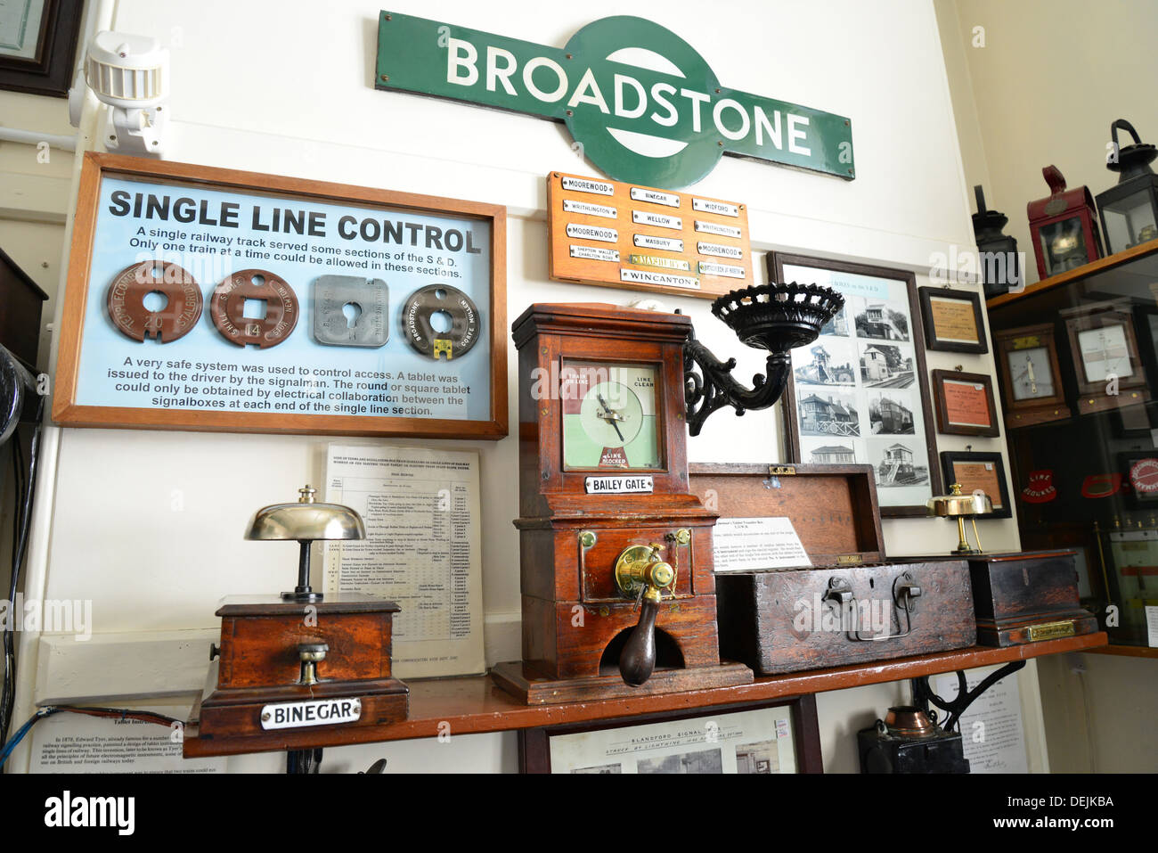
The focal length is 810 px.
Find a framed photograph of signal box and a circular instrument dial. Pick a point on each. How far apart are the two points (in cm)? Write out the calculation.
Framed photograph of signal box: pixel (863, 382), depth ≈ 131.8 cm
Circular instrument dial: pixel (609, 416), depth ≈ 91.3 cm
Difference in the image plane ≈ 43.3 cm
Depth difference = 131.8 - 91.3 = 40.5 cm
Straight-line distance = √(difference in the image plane² + depth difference²) = √(43.3² + 40.5²) = 59.3 cm
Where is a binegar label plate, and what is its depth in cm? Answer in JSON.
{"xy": [311, 713], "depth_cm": 70.7}
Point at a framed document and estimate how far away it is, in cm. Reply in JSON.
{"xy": [281, 306], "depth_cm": 98.3}
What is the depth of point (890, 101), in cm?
147.6
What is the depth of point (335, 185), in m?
1.022
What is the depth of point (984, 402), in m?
1.420
